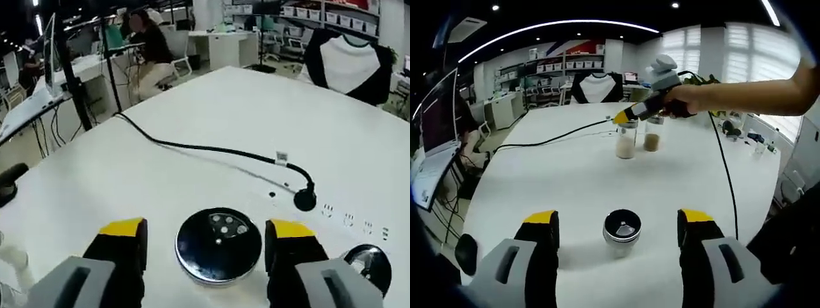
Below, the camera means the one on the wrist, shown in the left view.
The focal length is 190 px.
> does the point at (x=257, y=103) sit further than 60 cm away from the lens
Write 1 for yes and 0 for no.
0
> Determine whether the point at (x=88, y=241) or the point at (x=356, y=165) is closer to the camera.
Should be the point at (x=88, y=241).
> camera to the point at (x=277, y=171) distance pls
About 30.0 cm from the camera.
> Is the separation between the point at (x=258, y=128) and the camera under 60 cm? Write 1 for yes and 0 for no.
1
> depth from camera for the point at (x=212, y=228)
10.8 cm, roughly.
